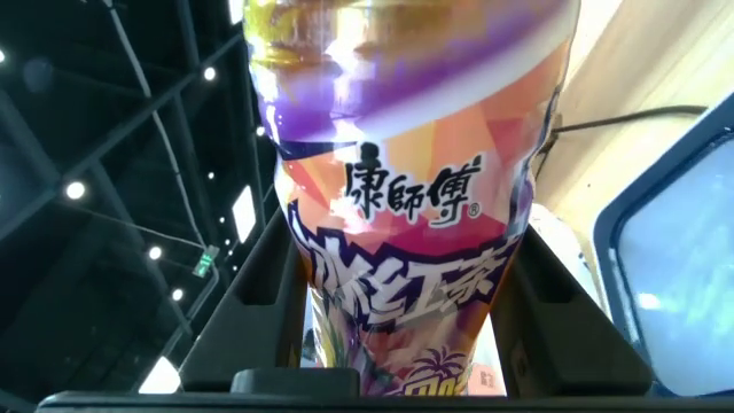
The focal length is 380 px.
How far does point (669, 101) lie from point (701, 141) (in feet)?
0.55

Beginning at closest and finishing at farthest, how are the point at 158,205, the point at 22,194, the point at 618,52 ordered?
the point at 618,52 → the point at 22,194 → the point at 158,205

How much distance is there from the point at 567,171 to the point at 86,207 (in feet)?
10.99

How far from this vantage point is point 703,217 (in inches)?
4.81

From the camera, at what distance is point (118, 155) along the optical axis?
9.589ft

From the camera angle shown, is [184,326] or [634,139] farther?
[184,326]

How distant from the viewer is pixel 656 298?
0.14 meters

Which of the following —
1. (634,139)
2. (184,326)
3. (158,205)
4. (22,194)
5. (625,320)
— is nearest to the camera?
(625,320)

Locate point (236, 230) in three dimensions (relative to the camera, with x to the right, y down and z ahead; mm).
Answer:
(-1547, 272, 4489)

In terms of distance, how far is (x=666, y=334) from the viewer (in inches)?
5.05

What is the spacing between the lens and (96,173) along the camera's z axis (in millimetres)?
2812

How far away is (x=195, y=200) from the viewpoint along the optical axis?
3795 millimetres

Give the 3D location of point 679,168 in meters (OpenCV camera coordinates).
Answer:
(0.112, -0.014, 0.135)

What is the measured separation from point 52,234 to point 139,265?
2.748 feet

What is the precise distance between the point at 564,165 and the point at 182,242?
398.7cm

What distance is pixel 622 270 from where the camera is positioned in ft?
0.50

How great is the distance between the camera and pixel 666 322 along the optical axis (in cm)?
12.9

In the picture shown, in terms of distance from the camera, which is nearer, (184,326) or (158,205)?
(158,205)

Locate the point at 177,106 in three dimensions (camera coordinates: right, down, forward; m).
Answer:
(-1.651, -0.879, 3.270)

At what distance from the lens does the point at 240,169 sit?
13.904ft

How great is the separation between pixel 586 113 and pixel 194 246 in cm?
414.1

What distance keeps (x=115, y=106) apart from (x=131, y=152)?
38.7 centimetres

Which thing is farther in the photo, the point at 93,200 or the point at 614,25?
the point at 93,200
